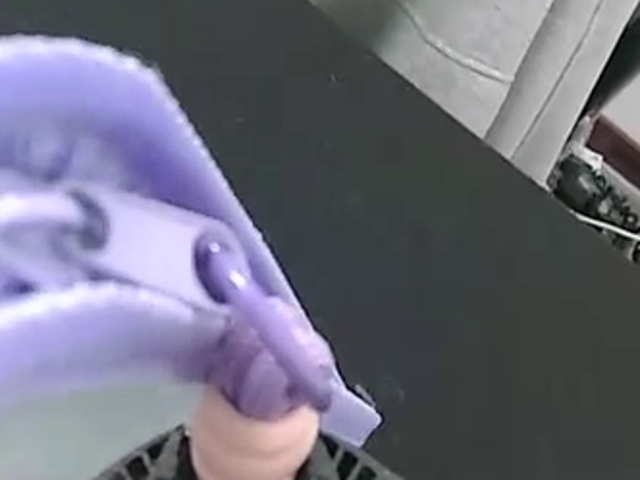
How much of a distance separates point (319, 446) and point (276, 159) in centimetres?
26.0

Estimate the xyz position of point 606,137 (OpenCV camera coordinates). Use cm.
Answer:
(56.6, -20.0, 177.0)

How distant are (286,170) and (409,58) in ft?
1.12

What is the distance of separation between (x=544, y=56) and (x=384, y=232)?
1.126 ft

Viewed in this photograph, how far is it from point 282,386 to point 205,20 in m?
0.32

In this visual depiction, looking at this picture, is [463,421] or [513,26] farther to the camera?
[513,26]

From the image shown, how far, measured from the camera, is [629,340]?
0.41 metres

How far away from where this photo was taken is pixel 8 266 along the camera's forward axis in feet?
0.32

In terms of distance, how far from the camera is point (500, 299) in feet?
1.28

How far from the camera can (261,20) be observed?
0.42m

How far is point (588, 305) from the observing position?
41.3 cm

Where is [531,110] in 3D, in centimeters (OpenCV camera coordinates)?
(16.7, -10.1, 70.6)

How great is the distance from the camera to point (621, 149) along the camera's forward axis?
1768 mm

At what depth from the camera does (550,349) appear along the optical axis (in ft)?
1.27

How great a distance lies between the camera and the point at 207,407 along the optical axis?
11.9 centimetres

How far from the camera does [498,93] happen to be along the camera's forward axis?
0.67 metres

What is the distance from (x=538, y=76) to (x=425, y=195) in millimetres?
318

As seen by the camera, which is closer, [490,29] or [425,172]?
[425,172]

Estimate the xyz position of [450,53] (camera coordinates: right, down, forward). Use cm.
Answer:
(9.6, -13.8, 66.4)

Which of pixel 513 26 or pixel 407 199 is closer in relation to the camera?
pixel 407 199
